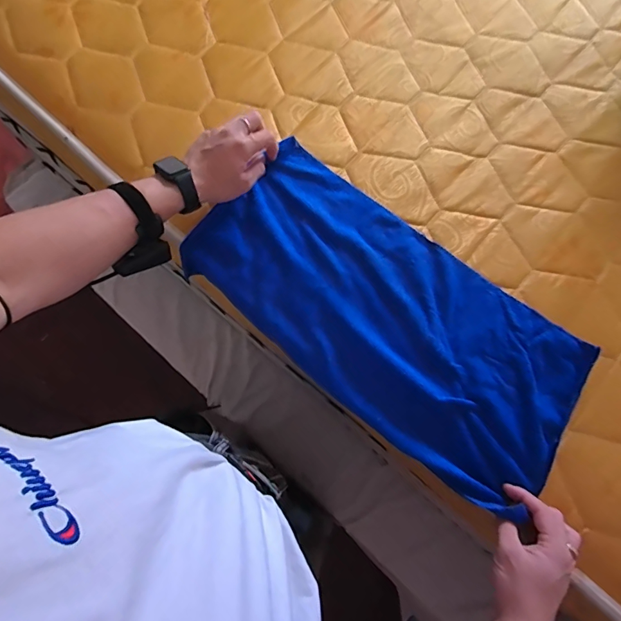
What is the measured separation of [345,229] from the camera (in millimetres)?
594

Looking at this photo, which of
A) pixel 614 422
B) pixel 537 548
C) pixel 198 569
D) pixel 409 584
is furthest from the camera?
pixel 409 584

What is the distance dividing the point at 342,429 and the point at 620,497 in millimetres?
694

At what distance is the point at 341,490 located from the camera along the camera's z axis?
1096 mm

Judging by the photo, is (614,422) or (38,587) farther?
(614,422)

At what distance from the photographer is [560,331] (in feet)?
1.809

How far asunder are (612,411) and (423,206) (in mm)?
363

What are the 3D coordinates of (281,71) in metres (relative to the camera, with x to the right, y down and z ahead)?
(-0.046, -0.379, 0.666)

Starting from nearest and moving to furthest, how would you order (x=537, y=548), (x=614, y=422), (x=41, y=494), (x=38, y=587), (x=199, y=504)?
1. (x=38, y=587)
2. (x=41, y=494)
3. (x=199, y=504)
4. (x=537, y=548)
5. (x=614, y=422)

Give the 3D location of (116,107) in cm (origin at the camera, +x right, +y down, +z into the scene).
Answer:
(-29.8, -31.1, 64.5)

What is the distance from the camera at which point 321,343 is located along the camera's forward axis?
1.832 feet

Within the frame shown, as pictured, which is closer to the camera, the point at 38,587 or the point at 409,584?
the point at 38,587

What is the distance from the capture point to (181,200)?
0.516 metres

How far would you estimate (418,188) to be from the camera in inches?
24.53

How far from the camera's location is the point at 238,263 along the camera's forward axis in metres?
0.583

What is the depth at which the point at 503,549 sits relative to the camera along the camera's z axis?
45.5cm

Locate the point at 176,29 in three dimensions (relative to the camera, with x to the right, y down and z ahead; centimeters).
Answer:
(-21.7, -45.4, 68.1)

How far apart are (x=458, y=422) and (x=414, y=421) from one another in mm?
53

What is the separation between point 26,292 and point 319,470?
89.6 cm

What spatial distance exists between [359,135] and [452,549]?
0.964m

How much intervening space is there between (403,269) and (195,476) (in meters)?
0.365

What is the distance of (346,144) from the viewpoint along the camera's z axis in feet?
2.099

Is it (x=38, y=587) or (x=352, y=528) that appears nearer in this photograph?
(x=38, y=587)
